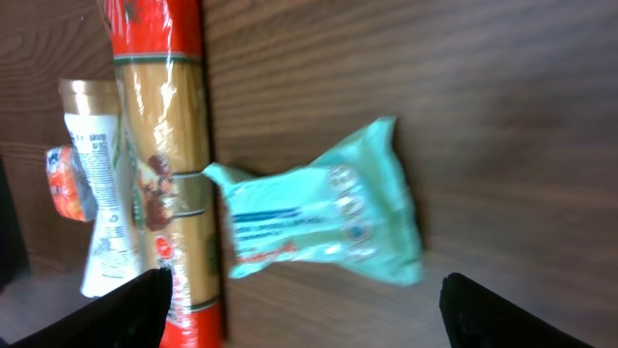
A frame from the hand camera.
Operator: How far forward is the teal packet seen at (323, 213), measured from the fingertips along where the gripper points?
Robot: Close to 70 millimetres.
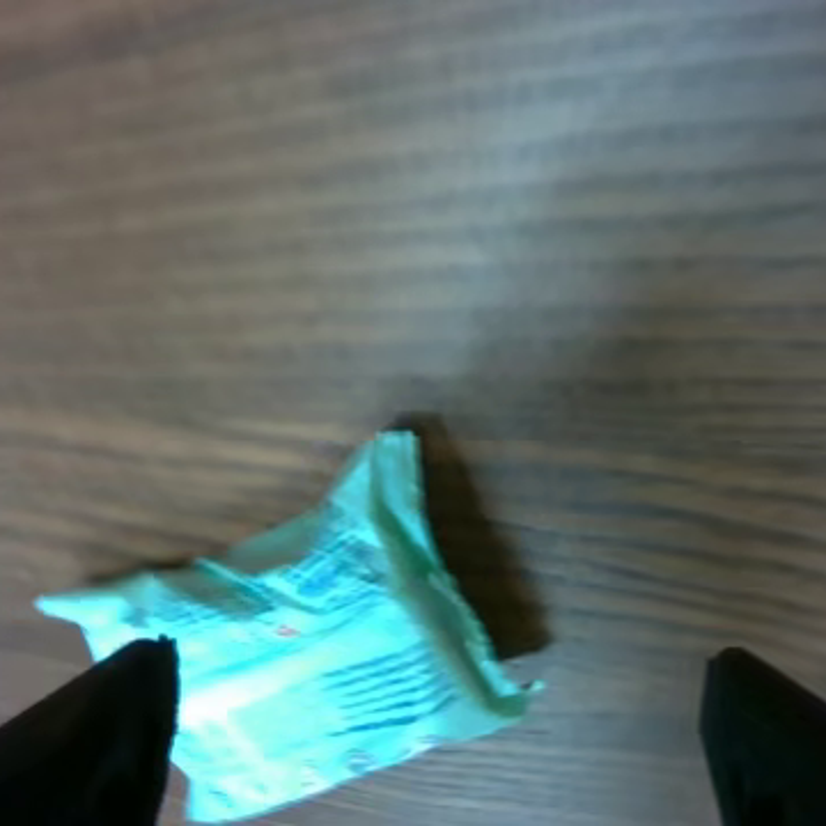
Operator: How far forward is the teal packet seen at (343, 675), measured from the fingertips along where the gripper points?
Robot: Close to 62 millimetres.
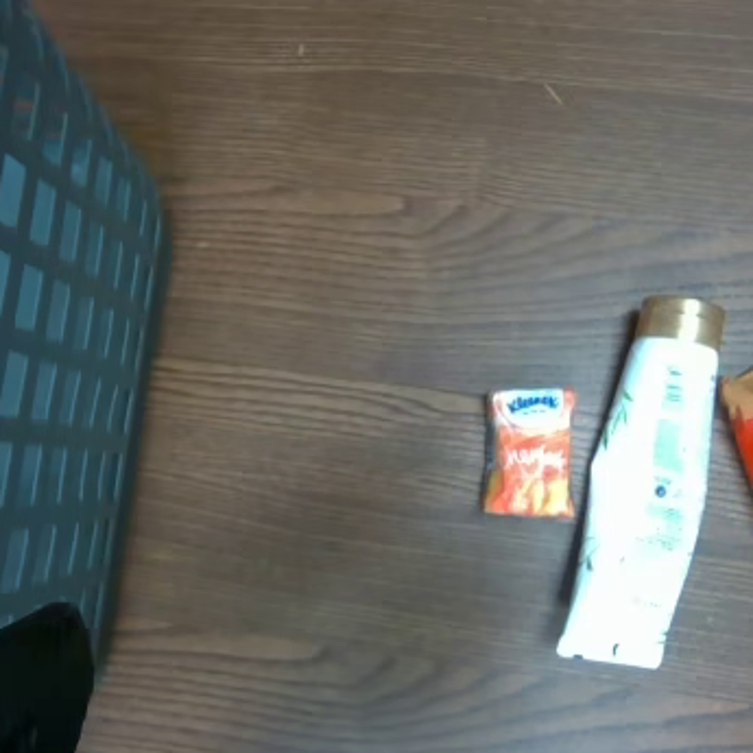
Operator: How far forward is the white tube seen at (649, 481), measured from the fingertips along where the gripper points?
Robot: Close to 264 millimetres.
